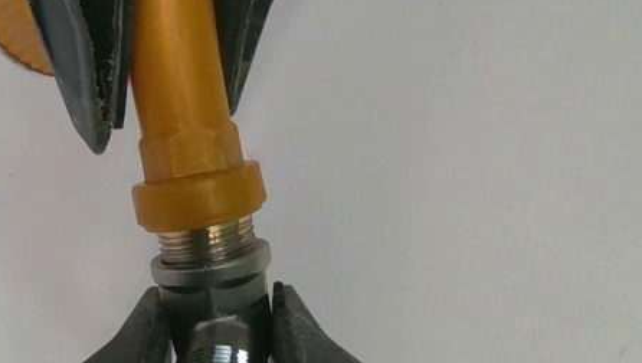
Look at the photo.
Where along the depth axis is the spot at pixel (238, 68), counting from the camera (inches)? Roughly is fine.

5

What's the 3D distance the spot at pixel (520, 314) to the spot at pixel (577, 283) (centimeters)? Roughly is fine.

2

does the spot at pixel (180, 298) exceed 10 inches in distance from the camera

No

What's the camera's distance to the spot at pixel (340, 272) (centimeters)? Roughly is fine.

27

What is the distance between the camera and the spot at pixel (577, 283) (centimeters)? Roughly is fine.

23

